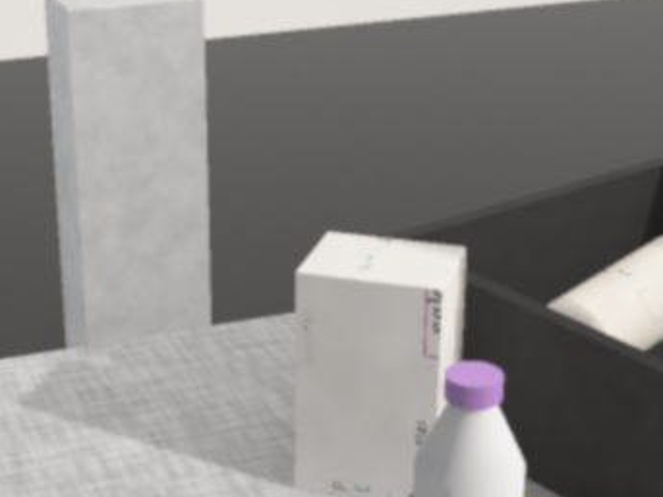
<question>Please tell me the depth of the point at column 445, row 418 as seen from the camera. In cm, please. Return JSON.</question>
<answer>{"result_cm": 80.8}</answer>
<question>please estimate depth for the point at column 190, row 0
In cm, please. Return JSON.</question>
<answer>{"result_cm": 285.6}</answer>
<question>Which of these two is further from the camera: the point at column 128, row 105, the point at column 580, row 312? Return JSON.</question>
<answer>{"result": "point at column 128, row 105"}</answer>
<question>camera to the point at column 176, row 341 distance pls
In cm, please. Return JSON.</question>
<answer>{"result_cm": 123.6}</answer>
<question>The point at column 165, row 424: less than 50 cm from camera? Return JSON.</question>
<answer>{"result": false}</answer>
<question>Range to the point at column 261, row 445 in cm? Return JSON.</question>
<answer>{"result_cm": 108.1}</answer>
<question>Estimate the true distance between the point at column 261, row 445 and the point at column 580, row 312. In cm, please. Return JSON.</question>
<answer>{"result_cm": 23.7}</answer>
